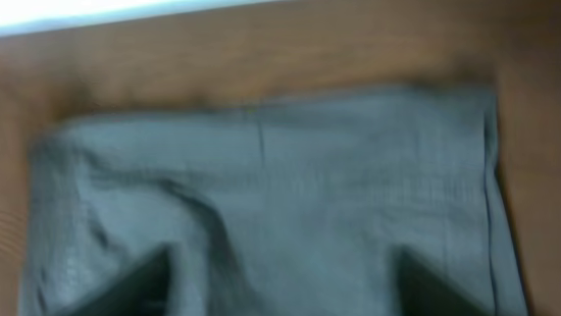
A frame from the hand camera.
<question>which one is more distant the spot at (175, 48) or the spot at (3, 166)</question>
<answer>The spot at (3, 166).</answer>
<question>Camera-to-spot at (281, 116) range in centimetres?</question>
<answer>About 30.5 centimeters.</answer>
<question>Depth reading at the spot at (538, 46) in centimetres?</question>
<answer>About 22.0 centimeters.</answer>
